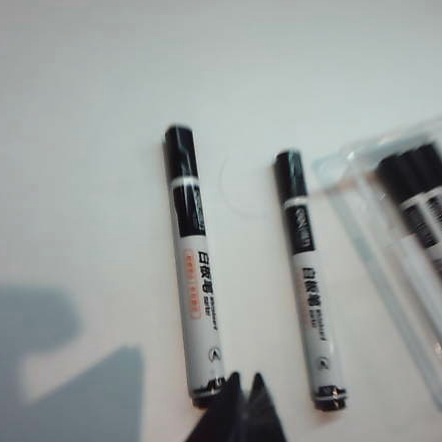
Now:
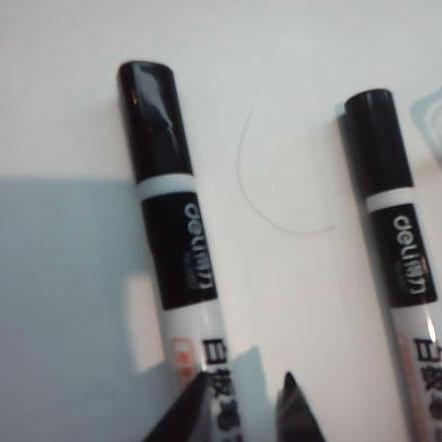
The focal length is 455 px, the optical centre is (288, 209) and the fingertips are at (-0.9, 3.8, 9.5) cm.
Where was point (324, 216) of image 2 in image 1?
[262, 210]
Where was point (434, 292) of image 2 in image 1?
[314, 246]
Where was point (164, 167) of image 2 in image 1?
[185, 172]
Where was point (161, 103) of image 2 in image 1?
[185, 146]
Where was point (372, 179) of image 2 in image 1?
[287, 193]
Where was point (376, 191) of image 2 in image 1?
[288, 198]
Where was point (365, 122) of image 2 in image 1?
[286, 165]
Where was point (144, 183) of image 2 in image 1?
[174, 180]
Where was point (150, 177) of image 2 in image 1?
[178, 176]
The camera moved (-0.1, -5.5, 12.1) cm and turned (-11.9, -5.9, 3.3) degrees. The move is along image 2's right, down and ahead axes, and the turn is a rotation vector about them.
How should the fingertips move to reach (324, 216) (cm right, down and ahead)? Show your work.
In image 1: (262, 210)
Lens distortion: small
With the camera's turn undone = (262, 210) rotated by (11.9, 5.9, -3.3) degrees = (306, 114)
Parallax in y = 114 − 216 = -102 px
Pixels from centre = 114 − 209 = -95 px
Depth = (focal length × move down − pixels from centre × move ahead) ÷ parallax = (455 × (-5.5) − (-95) × 12.1) ÷ (-102) = (-2502.5 − (-1149.5)) ÷ (-102) = -1353 ÷ (-102) = 13.3 cm
Right of the camera = (x − centre x) × depth ÷ focal length = (324 − 288) × 13.3 ÷ 455 = 1.1 cm
Down from the camera = (y − centre y) × depth ÷ focal length = (216 − 209) × 13.3 ÷ 455 = 0.2 cm
From the fingertips = (right, down, depth) − fingertips = (1.1, 0.2, 13.3) − (-0.9, 3.8, 9.5) = (2.0, -3.6, 3.8) cm
Would the fingertips close on that exact spot? no
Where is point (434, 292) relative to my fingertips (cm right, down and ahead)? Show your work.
In image 1: (314, 246)
Lens distortion: small
With the camera's turn undone = (314, 246) rotated by (11.9, 5.9, -3.3) degrees = (361, 148)
Parallax in y = 148 − 292 = -144 px
Pixels from centre = 148 − 209 = -61 px
Depth = (focal length × move down − pixels from centre × move ahead) ÷ parallax = (455 × (-5.5) − (-61) × 12.1) ÷ (-144) = (-2502.5 − (-738.1)) ÷ (-144) = -1764.4 ÷ (-144) = 12.3 cm
Right of the camera = (x − centre x) × depth ÷ focal length = (434 − 288) × 12.3 ÷ 455 = 3.9 cm
Down from the camera = (y − centre y) × depth ÷ focal length = (292 − 209) × 12.3 ÷ 455 = 2.2 cm
From the fingertips = (right, down, depth) − fingertips = (3.9, 2.2, 12.3) − (-0.9, 3.8, 9.5) = (4.8, -1.6, 2.8) cm
Would the fingertips close on that exact spot? no
